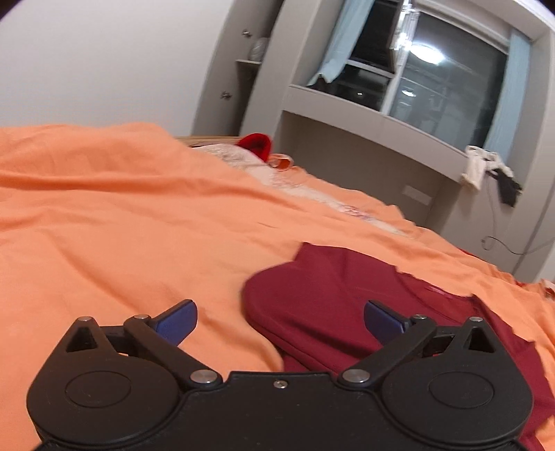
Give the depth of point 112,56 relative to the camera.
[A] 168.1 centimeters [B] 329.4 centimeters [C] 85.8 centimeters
C
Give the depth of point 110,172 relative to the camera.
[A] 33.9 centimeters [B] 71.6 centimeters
A
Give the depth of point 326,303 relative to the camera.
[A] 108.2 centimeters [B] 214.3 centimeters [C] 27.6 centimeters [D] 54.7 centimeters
C
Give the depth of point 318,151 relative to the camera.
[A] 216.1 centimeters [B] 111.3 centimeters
A
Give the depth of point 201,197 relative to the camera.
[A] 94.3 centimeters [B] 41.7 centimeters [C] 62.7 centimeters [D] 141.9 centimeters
B
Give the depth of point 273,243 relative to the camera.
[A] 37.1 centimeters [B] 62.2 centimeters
A
